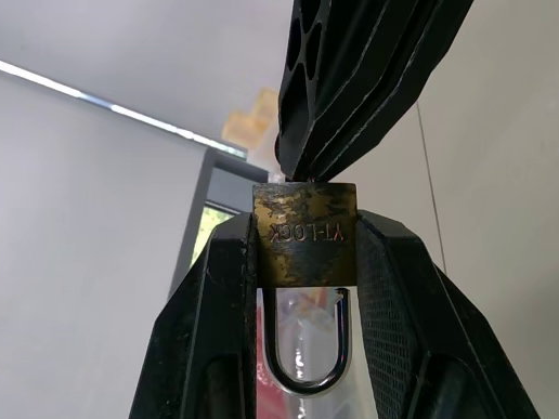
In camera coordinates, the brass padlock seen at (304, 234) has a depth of 96 mm.
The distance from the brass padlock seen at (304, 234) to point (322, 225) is 4 mm.
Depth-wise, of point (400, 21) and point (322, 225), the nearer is point (400, 21).
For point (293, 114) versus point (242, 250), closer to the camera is point (242, 250).
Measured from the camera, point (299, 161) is 96 mm away.
